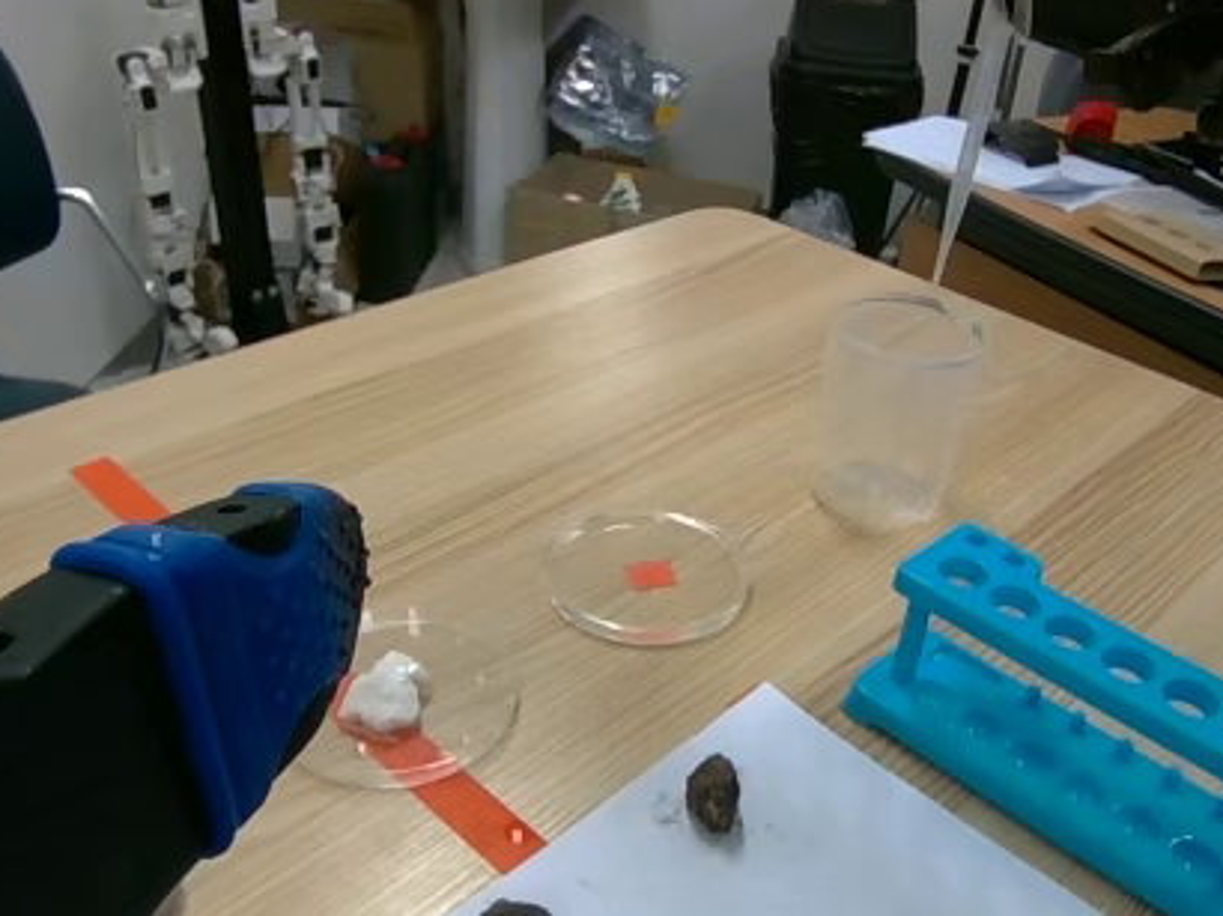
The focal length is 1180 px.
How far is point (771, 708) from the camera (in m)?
0.465
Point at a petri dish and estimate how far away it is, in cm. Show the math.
Pixel: (645, 580)
Endpoints: (547, 578), (747, 578)
Size in the image = 747 − 547 = 200 px
Actual size ≈ 9.0 cm
Depth = focal length × actual size ÷ size in the image = 1180 × 9.0 ÷ 200 = 53.1 cm
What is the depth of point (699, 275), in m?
0.804
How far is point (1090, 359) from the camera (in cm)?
75.5
